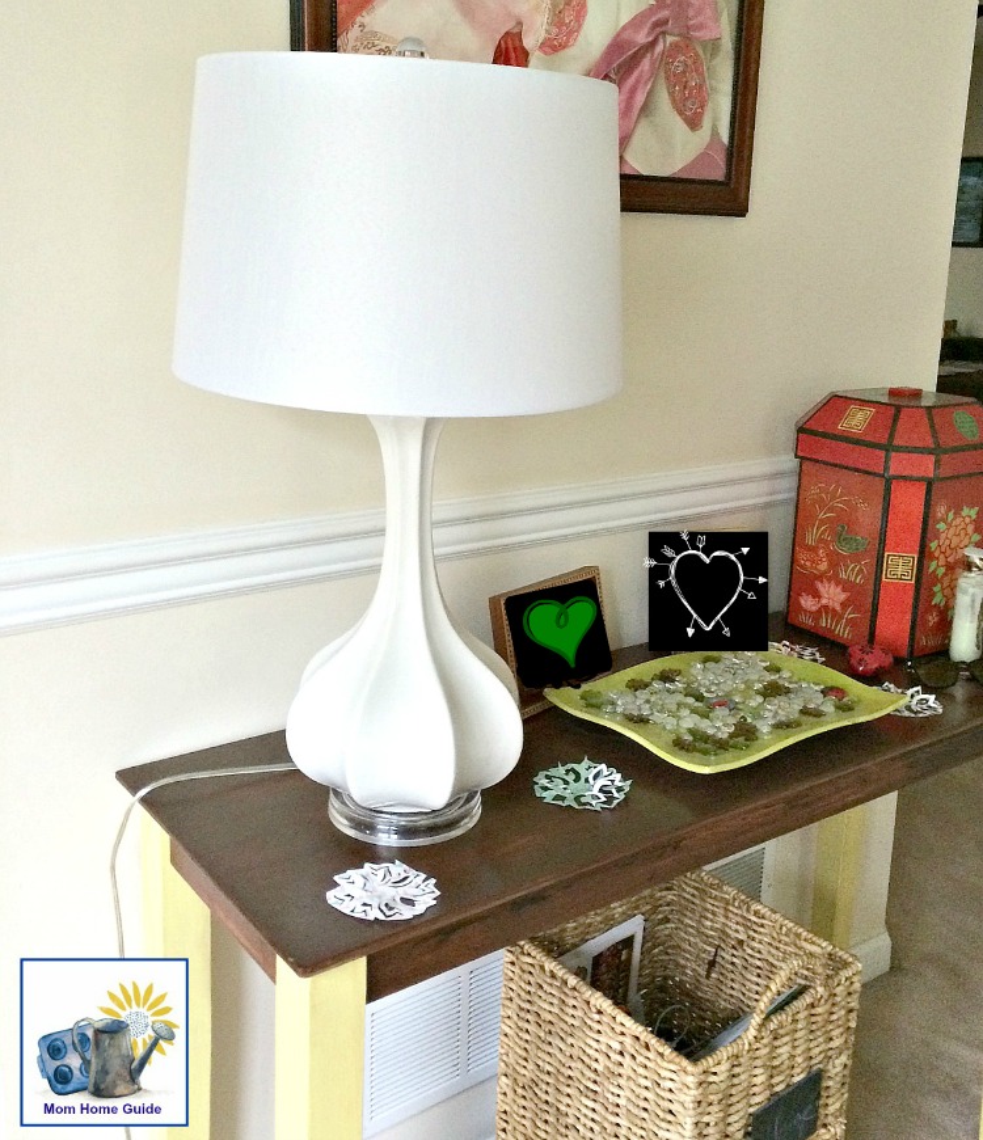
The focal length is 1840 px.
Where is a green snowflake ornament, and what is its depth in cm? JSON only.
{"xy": [582, 785], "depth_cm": 187.9}
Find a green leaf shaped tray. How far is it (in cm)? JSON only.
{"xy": [756, 747], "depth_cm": 194.7}
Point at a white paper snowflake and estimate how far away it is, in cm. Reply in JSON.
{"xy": [383, 893], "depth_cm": 167.2}
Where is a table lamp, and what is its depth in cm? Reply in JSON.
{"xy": [404, 334], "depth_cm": 152.1}
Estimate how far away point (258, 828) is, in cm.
178.1
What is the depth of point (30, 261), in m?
1.745
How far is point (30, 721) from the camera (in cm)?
184.0
